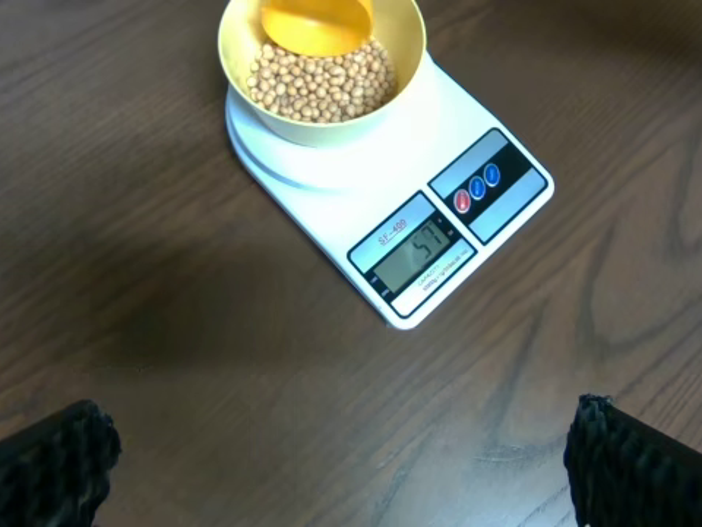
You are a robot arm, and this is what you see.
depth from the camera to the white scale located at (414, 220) 30.7 cm.
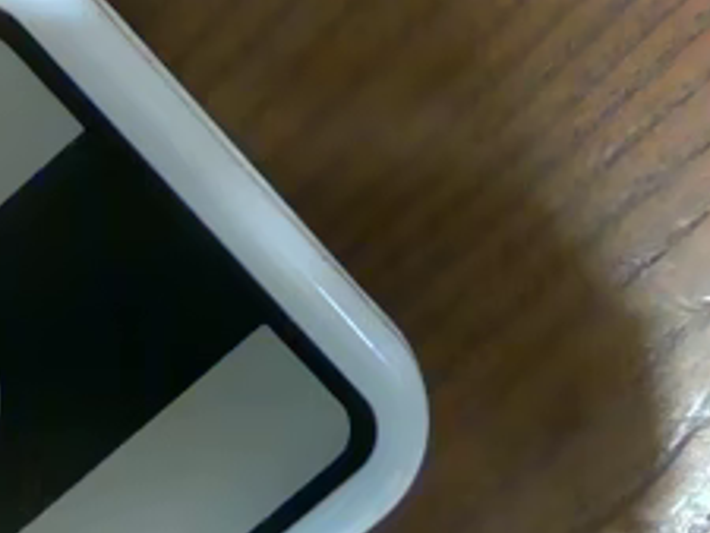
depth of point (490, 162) 11.0 cm.
